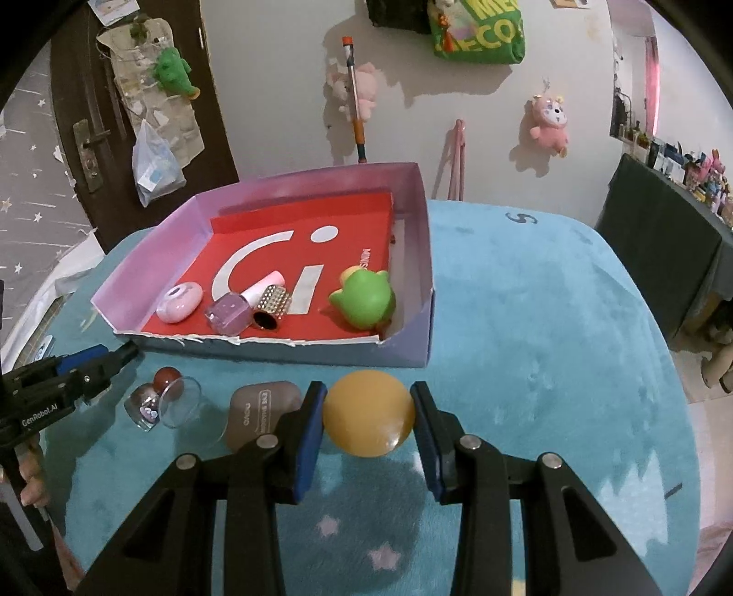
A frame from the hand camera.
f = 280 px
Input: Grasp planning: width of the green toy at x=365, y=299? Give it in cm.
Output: It's about 4.2 cm across.
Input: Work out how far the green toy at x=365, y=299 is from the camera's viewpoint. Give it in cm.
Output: It's about 18.9 cm away.
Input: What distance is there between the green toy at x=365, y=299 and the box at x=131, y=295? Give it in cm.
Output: The distance is about 26.8 cm.
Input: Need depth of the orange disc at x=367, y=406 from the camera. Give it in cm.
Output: Somewhere near 10.5 cm.
